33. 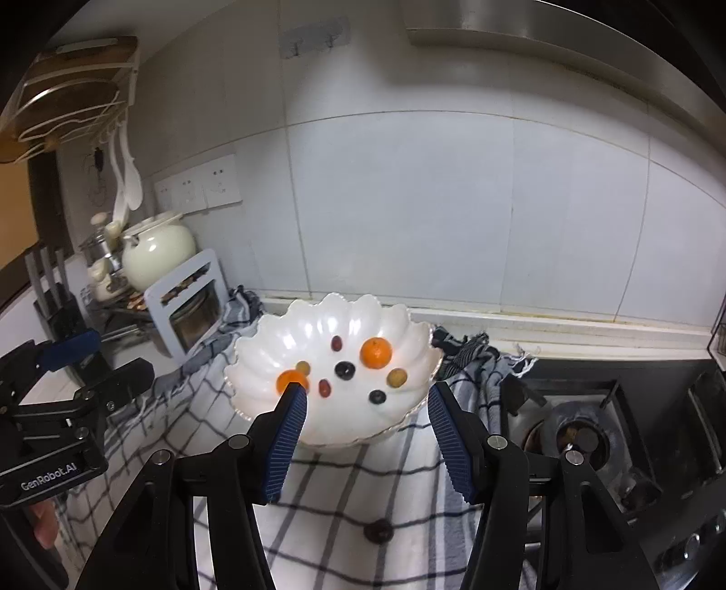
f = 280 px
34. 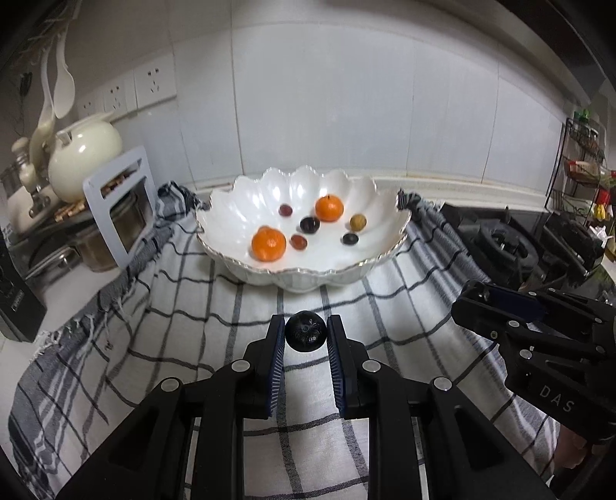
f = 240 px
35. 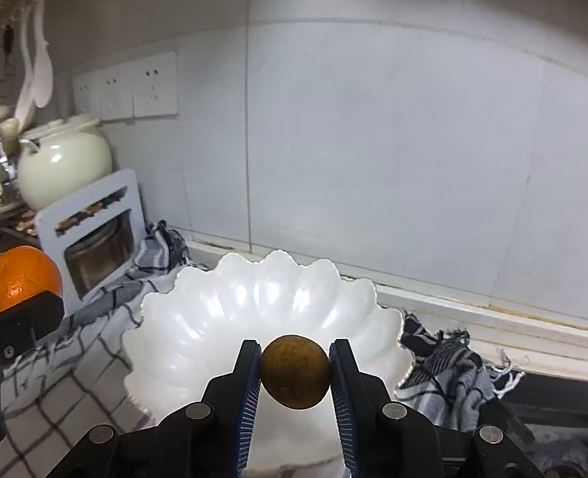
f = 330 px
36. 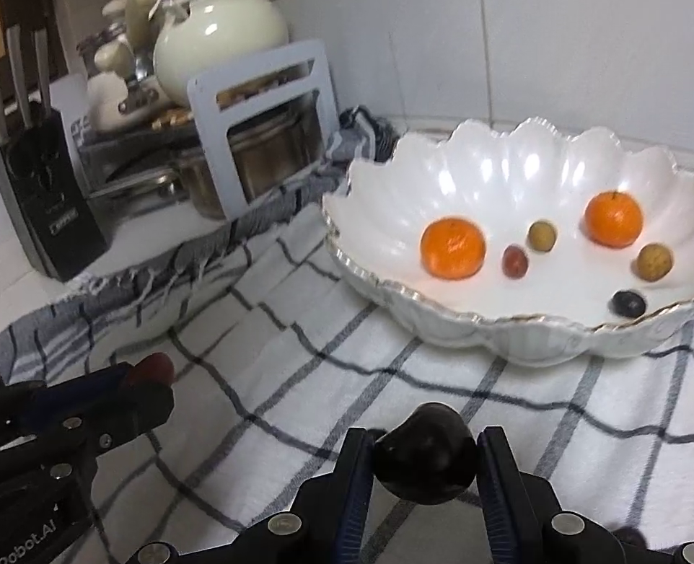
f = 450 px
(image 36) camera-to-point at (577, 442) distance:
181 mm
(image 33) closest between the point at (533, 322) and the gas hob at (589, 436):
The gas hob at (589, 436)
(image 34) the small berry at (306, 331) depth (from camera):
117 mm
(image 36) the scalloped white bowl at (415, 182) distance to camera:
364 mm
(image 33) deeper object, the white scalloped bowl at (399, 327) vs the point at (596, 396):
The white scalloped bowl at (399, 327)
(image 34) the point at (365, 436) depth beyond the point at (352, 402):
87 mm
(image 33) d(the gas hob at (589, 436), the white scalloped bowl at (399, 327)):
314 mm
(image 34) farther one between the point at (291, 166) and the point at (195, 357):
The point at (291, 166)
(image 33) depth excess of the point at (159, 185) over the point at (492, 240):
64 mm
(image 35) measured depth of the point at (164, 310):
344 mm
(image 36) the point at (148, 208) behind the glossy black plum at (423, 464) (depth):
522 mm
